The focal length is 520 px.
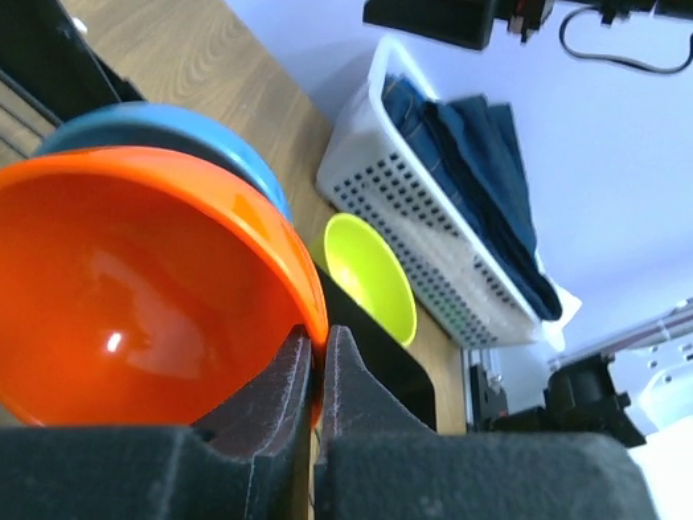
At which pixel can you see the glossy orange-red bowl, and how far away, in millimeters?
(118, 286), 170 millimeters

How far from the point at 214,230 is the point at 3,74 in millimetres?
162

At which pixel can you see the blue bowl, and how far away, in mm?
[181,127], 192 mm

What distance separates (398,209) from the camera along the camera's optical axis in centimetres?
48.1

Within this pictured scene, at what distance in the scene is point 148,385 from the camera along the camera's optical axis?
173 mm

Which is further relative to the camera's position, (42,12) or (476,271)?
(476,271)

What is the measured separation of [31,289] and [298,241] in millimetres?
81

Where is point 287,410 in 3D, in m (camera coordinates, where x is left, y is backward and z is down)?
(0.010, -0.086, 0.025)

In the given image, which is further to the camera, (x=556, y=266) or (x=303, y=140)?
(x=556, y=266)

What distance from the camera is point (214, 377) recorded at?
0.177 metres

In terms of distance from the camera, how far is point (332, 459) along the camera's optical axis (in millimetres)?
32

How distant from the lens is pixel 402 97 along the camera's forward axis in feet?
1.692

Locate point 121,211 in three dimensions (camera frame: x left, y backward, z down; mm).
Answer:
(68, -156, -15)

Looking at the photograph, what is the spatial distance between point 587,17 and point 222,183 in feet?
1.906

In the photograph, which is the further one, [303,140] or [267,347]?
[303,140]

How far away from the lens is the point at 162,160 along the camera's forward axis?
124mm

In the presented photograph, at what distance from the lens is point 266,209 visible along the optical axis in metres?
0.140

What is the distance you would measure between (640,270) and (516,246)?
0.367 meters

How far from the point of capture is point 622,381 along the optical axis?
1.521 feet
